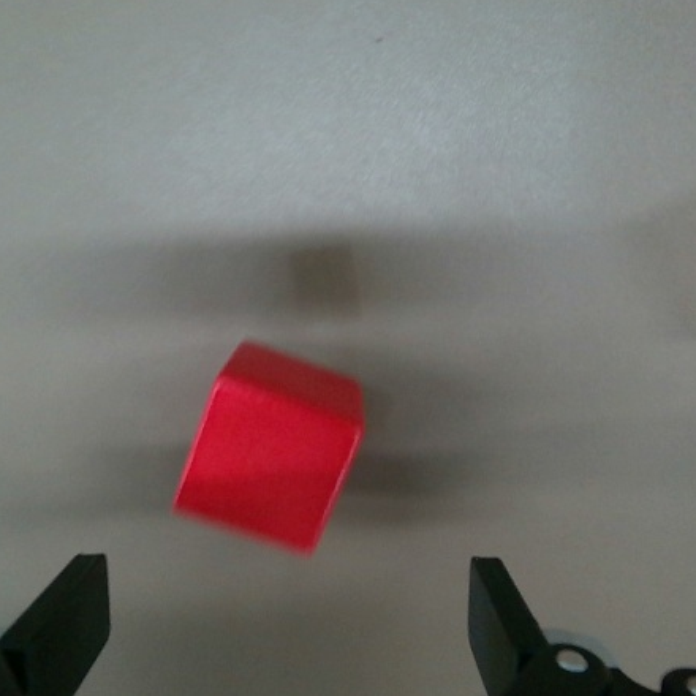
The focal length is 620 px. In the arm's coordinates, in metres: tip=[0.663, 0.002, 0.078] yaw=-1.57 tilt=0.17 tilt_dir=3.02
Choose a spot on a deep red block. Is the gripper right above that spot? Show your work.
Deep red block: at (280, 431)
Where the gripper would land: (300, 496)
Offset right in the image ≈ -0.006 m
Offset up in the image ≈ 0.024 m
Image right, in the arm's axes = (cos(yaw), sin(yaw)) = (cos(-1.57), sin(-1.57)) = (0.001, -1.000)
Image up, in the arm's axes = (-sin(yaw), cos(yaw)) = (1.000, 0.001)
Move = offset right * image right + offset up * image up = -0.006 * (0.001, -1.000) + 0.024 * (1.000, 0.001) = (0.024, 0.006) m
Target = tip + move = (0.663, 0.002) + (0.024, 0.006) = (0.687, 0.008) m
Length of the move = sqrt(0.024^2 + 0.006^2) = 0.025 m
Lined up (within 0.02 m)? 0.025 >= 0.02, so no
